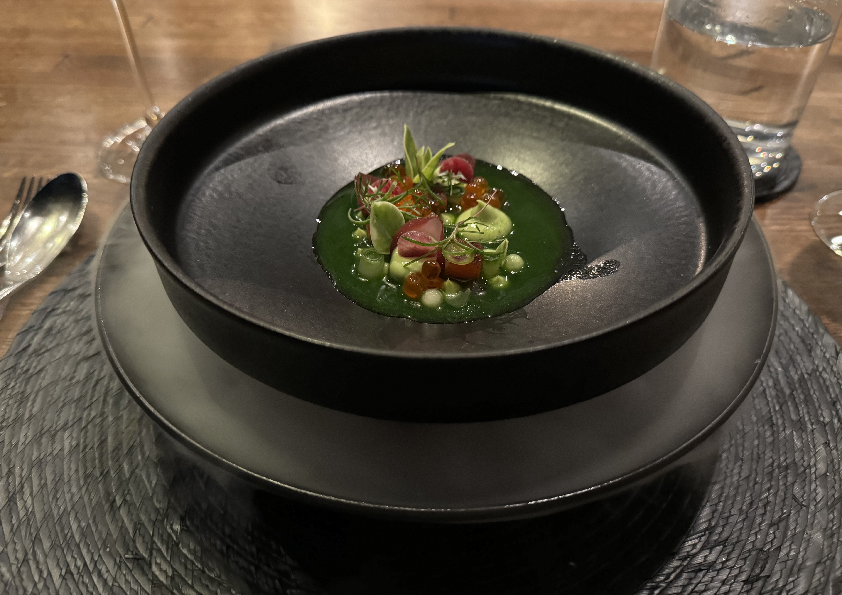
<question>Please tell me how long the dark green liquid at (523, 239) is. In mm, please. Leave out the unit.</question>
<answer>85</answer>
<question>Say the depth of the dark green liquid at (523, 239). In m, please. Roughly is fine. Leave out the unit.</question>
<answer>0.33</answer>
